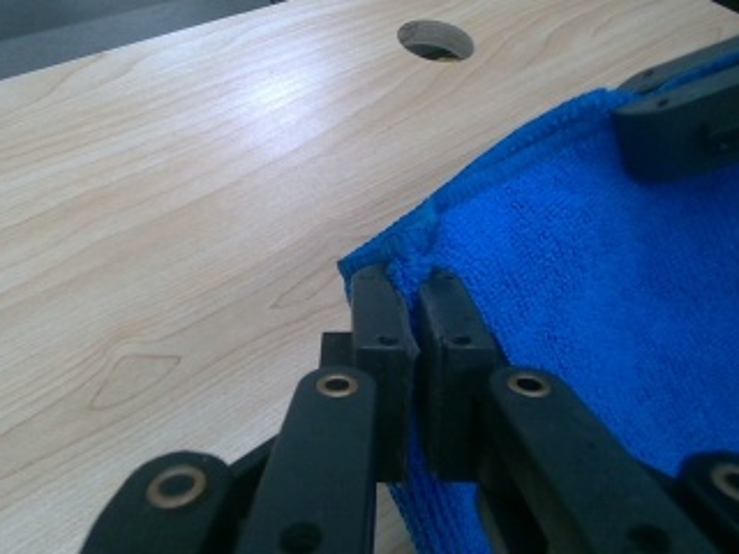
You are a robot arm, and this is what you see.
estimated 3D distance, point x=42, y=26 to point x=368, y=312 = 61.3 in
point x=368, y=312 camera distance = 3.5 in
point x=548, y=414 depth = 2.5 in
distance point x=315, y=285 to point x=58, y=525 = 4.4 in
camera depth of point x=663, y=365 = 5.7 in
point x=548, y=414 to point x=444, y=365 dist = 0.7 in
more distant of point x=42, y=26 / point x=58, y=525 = point x=42, y=26
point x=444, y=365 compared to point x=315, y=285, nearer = point x=444, y=365
